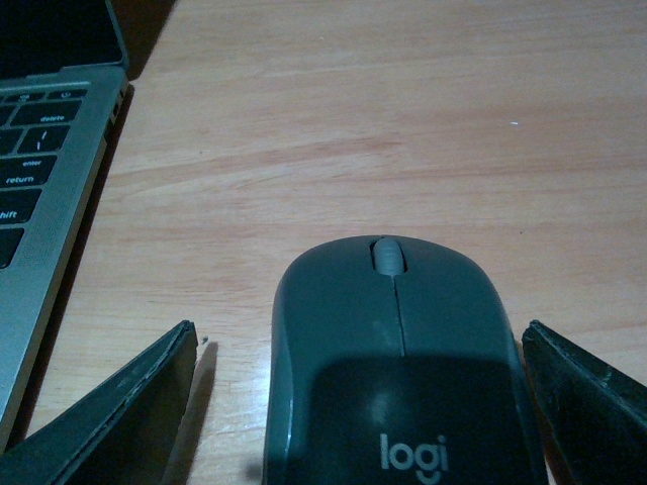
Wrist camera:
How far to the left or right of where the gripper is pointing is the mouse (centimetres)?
right 0.8
